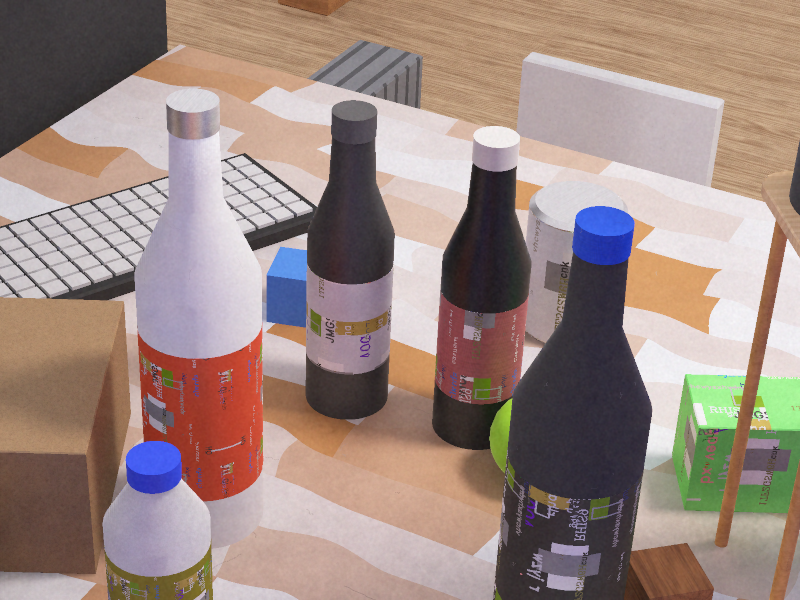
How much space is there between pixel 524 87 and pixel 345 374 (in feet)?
5.14

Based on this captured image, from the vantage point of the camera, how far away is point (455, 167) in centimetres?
150.8

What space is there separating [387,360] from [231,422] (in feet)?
0.64

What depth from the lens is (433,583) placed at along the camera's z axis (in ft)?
3.44

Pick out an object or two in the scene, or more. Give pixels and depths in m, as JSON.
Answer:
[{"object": "bottle", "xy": [482, 298], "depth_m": 1.094}]

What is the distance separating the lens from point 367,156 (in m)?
1.09

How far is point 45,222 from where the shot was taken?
1.37 m

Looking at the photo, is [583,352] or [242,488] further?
[242,488]

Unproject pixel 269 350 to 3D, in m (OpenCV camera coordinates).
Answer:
(-0.099, 0.038, 1.255)

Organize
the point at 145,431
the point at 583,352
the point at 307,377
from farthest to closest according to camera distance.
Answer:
the point at 307,377
the point at 145,431
the point at 583,352

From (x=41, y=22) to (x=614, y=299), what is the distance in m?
0.85

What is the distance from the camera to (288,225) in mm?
1384

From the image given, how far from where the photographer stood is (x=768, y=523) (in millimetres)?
1110

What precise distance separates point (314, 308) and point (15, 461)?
24.8 cm

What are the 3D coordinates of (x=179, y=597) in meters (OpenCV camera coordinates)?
(-0.123, 0.167, 0.930)

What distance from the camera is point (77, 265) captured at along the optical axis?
4.313 feet

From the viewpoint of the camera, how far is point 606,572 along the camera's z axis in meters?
0.93

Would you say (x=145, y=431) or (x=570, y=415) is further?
(x=145, y=431)
